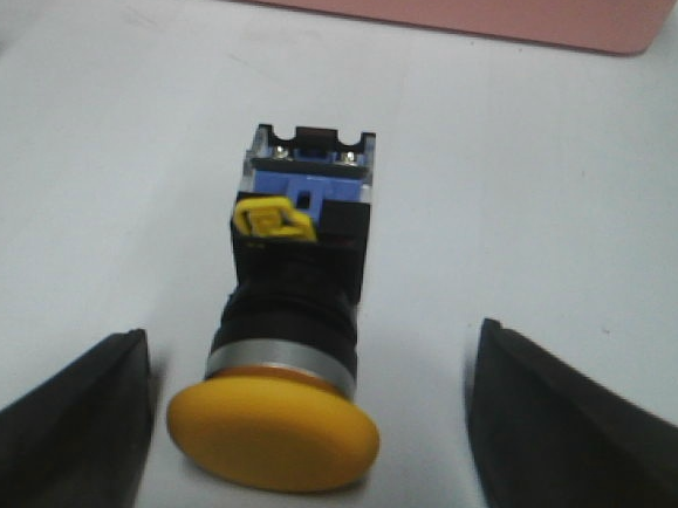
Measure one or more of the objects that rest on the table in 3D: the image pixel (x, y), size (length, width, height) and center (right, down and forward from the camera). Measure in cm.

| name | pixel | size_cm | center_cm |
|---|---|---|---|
| yellow push button switch | [267, 432] | [3.6, 0.9, 3.5] | [-1.2, 3.5, 10.7] |

